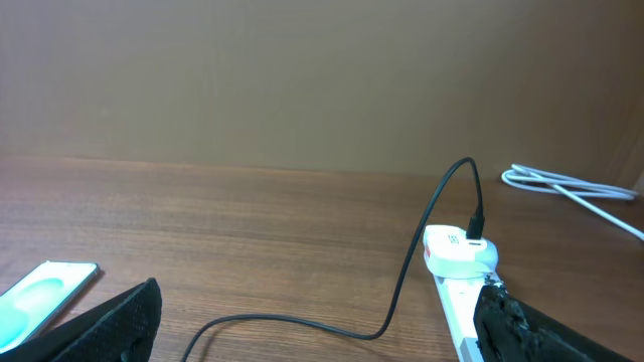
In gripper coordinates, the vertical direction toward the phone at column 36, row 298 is down.
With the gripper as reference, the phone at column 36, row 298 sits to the left.
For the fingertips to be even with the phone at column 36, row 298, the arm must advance 6.6 in.
